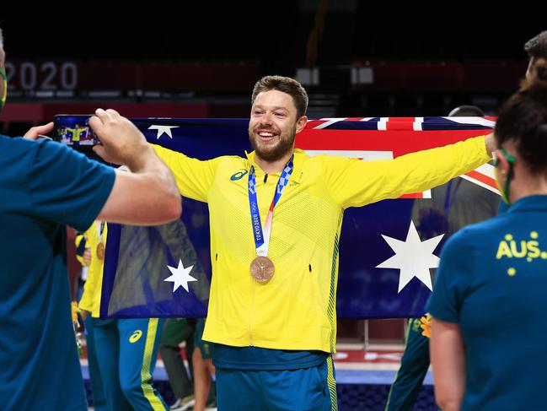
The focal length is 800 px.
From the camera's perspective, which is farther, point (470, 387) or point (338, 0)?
point (338, 0)

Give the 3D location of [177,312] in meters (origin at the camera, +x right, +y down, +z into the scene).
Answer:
(-0.50, 0.56, 4.13)

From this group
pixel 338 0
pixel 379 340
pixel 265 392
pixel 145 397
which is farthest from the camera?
pixel 338 0

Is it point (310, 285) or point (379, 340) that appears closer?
point (310, 285)

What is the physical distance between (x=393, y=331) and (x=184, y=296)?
4891 mm

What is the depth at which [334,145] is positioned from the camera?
4.17m

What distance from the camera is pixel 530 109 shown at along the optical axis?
70.7 inches

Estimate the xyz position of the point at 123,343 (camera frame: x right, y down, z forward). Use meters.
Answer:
(-0.89, 0.82, 4.71)

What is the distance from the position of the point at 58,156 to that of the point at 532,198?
108cm

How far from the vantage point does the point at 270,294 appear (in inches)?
125

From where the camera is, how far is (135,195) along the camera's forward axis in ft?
5.98

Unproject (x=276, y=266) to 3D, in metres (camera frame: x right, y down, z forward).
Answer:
(0.01, 0.24, 3.20)

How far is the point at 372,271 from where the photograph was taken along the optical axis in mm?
4196

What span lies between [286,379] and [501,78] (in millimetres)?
12857

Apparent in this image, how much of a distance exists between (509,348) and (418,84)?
532 inches

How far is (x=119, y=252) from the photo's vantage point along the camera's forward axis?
164 inches

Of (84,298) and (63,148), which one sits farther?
(84,298)

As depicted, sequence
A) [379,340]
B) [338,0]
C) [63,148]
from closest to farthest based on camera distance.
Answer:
[63,148] → [379,340] → [338,0]

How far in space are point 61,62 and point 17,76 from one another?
87 centimetres

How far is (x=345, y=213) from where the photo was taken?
420 cm

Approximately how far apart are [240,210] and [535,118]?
5.53 ft

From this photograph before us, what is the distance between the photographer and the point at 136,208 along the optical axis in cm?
183

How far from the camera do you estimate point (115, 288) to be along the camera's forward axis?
4128mm
